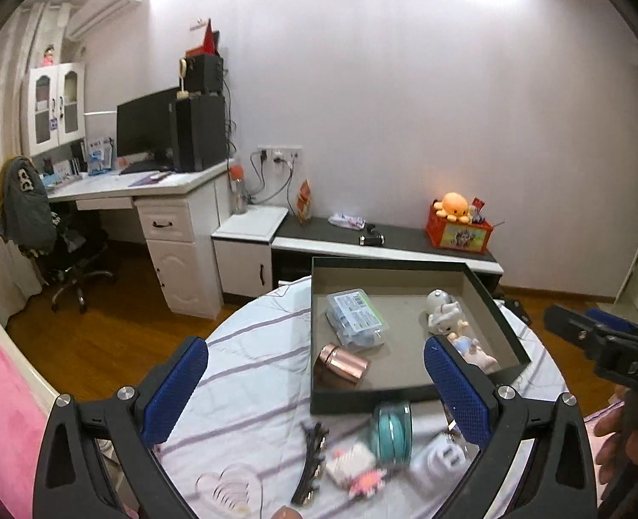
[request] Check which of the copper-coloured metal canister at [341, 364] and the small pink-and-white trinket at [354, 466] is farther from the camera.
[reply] The more distant is the copper-coloured metal canister.
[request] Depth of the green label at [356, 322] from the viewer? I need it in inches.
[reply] 12.9 inches from the camera.
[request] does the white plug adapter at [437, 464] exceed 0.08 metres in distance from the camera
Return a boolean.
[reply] True
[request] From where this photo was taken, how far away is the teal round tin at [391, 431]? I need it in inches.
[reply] Maybe 7.7 inches.
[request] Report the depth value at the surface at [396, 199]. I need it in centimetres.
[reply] Roughly 138.5 centimetres from the viewpoint.
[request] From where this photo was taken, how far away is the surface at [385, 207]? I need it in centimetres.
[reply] Maybe 141.5 centimetres.
